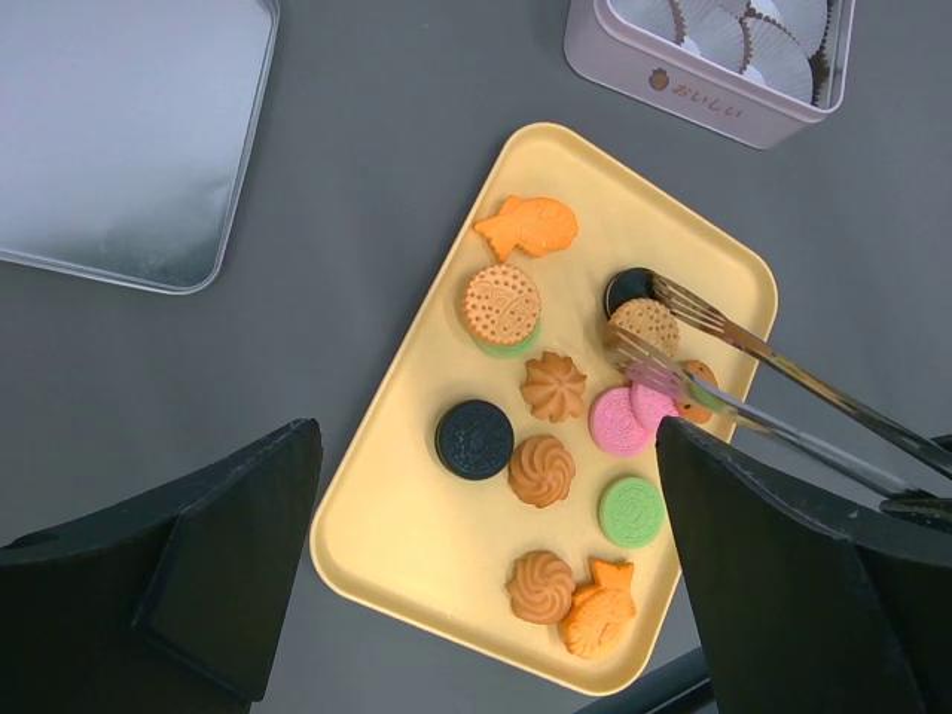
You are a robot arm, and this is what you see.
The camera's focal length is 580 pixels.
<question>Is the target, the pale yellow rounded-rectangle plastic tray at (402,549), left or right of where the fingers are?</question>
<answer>Left.</answer>
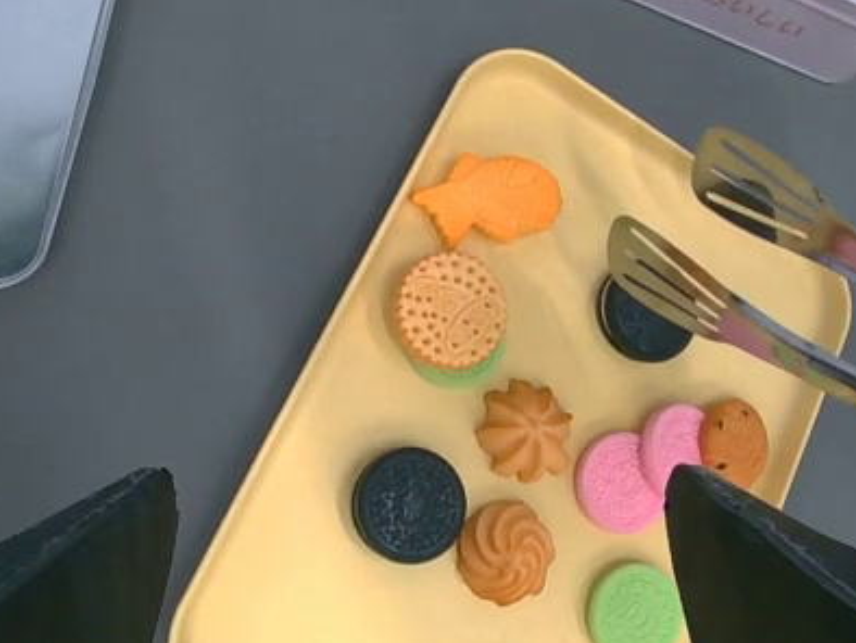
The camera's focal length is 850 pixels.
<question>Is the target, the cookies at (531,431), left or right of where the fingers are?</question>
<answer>Right.</answer>
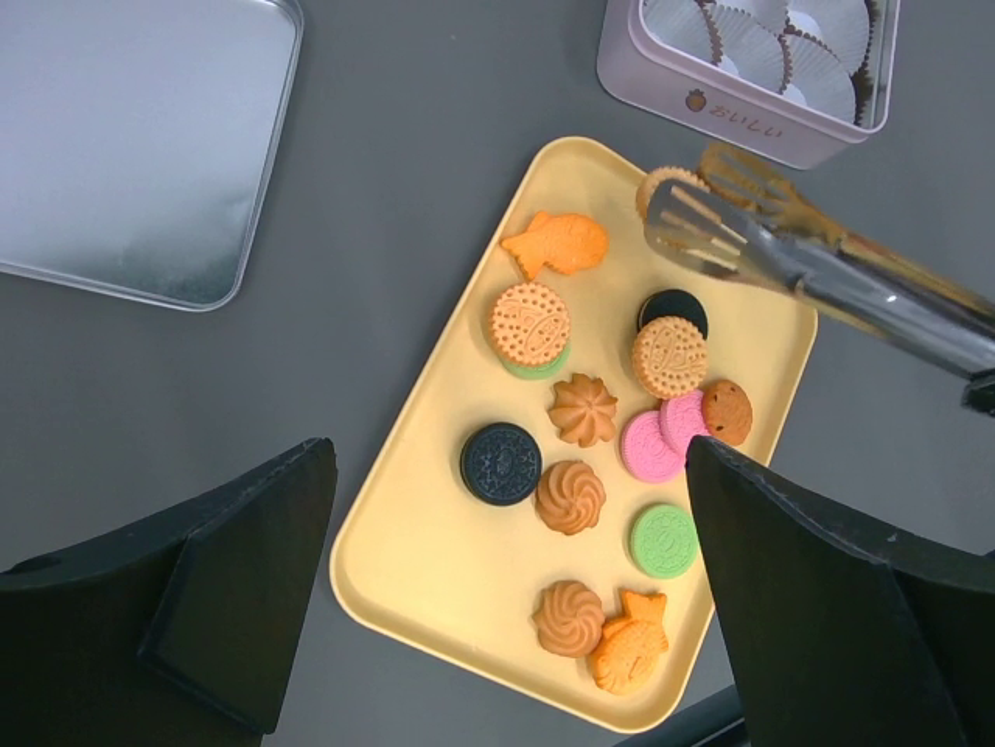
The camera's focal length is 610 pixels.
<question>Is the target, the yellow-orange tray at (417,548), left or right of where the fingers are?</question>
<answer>Left.</answer>
